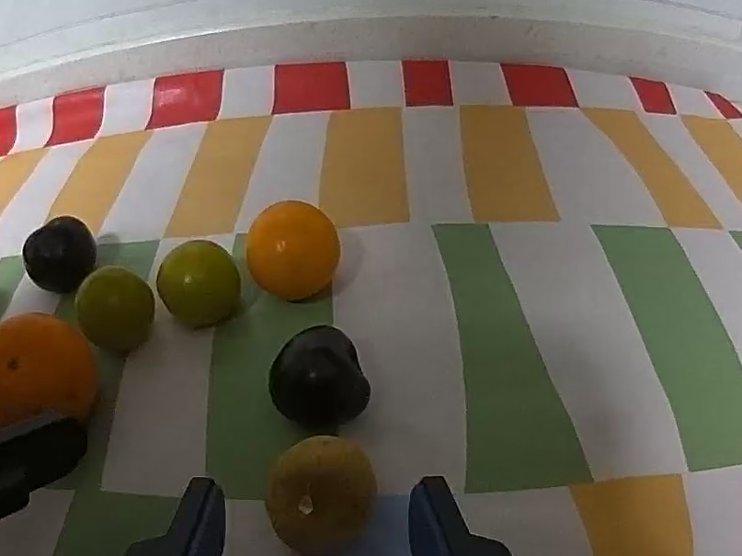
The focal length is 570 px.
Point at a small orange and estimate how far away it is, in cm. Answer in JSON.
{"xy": [34, 365], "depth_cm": 14.7}
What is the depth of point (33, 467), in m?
0.123
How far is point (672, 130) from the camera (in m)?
0.262
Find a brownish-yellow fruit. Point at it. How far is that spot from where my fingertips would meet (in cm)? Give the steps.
Where the fingertips would meet: pixel (321, 496), depth ≈ 12.9 cm
Brownish-yellow fruit: pixel (320, 489), depth ≈ 12.4 cm
Ahead = object depth - fingertip depth = 12.4 - 12.9 = -0.5 cm
Right of the fingertips ≈ 0.0 cm
Down from the fingertips ≈ -0.3 cm
Total distance = sqrt(ahead^2 + right^2 + down^2) = sqrt((-0.5)^2 + 0.0^2 + (-0.3)^2) = 0.6 cm
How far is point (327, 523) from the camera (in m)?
0.123
